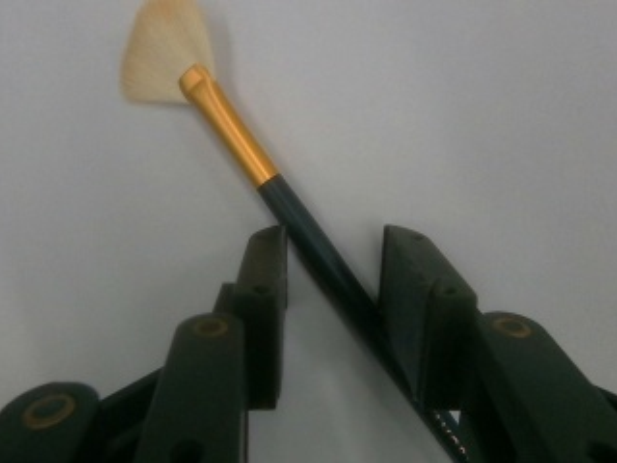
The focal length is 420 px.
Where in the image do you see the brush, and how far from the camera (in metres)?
[236,136], 0.111 metres

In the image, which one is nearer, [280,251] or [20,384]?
[280,251]

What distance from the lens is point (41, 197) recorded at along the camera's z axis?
0.369 ft

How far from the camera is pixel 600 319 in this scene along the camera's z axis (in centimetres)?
11.4

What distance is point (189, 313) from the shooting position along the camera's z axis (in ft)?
0.368

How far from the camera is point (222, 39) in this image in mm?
115

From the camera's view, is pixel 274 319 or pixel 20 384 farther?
pixel 20 384

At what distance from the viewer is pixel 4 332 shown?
111 mm

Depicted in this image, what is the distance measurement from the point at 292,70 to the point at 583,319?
103 millimetres

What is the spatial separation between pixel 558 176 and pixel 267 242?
84 mm

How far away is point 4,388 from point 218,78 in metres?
0.102

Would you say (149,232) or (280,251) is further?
(149,232)

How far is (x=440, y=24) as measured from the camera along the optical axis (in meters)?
0.116

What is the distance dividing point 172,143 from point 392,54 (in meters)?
0.065

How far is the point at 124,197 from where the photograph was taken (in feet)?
0.371

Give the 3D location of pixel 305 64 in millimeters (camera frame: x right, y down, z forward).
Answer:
(-1, -46, 115)

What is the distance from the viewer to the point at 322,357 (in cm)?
11.2

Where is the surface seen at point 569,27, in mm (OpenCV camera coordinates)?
(72, -56, 117)
